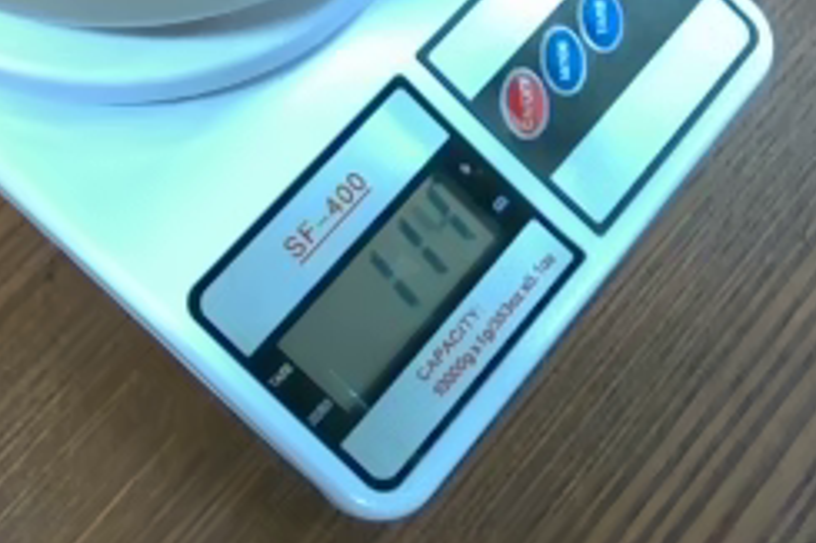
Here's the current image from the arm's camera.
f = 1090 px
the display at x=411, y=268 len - 49 mm.
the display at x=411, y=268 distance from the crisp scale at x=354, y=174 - 22 mm.
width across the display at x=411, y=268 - 20 mm.
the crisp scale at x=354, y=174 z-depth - 223 mm.
